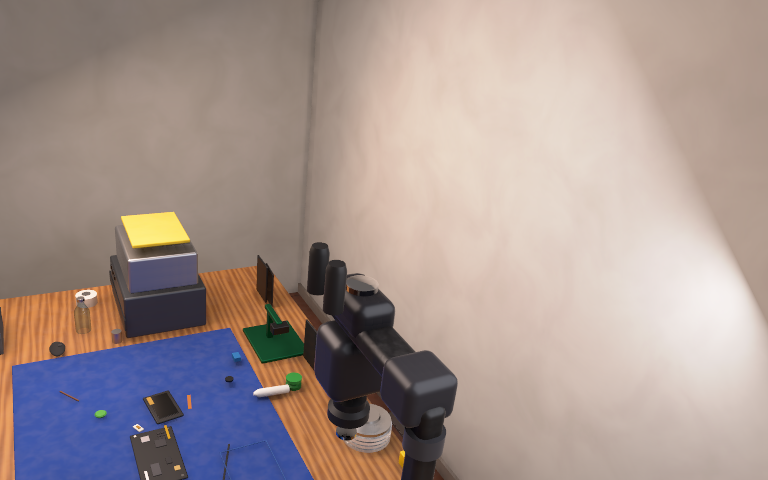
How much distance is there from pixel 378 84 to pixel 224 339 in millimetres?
1631

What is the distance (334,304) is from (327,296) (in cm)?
3.0

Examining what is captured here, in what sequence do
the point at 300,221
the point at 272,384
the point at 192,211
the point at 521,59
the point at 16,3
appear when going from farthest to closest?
the point at 300,221, the point at 192,211, the point at 16,3, the point at 272,384, the point at 521,59

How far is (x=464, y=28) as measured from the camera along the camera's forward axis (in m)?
2.84

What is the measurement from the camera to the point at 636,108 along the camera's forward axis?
208.9 centimetres

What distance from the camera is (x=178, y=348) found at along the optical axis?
2.97 m

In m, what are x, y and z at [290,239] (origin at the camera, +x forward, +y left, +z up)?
(4.815, 0.710, 0.004)

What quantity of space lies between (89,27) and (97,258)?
1460 millimetres

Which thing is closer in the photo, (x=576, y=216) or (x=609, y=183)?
(x=609, y=183)

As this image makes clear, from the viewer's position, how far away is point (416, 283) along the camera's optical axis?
11.322ft

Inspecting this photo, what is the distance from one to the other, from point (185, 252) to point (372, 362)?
5.136 ft

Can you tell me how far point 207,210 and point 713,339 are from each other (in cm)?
336.2

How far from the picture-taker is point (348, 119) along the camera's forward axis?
3961mm

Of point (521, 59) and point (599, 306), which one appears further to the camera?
point (521, 59)

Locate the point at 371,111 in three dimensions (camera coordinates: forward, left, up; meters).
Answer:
(3.687, 0.073, 0.747)

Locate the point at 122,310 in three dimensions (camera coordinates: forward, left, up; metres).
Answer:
(3.005, 1.240, -0.334)

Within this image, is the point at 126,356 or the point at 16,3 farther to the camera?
the point at 16,3

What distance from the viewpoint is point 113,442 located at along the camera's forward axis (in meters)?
2.39

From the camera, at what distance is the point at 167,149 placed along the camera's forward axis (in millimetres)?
4096

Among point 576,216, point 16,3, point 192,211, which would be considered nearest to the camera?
point 576,216

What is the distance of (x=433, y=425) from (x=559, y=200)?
117.0cm

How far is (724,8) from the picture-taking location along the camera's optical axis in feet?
5.89

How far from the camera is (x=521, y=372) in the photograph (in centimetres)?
275.2
